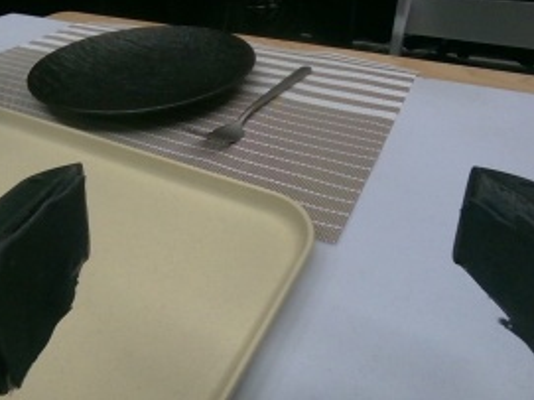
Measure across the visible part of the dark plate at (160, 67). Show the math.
Physical size ≈ 20.2 cm
Edges: (28, 84), (254, 56)
Apparent size = √((254 - 28)² + (84 - 56)²) = 228 px
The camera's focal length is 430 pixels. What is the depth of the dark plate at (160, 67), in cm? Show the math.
Distance from the camera = focal length · physical size / apparent size = 430 · 20.2 / 228 = 38.1 cm
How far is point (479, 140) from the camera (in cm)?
30.7
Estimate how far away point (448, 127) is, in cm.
32.6
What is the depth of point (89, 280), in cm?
21.4
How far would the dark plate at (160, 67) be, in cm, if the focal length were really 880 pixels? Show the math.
Distance from the camera = focal length · physical size / apparent size = 880 · 20.2 / 228 = 78.0 cm
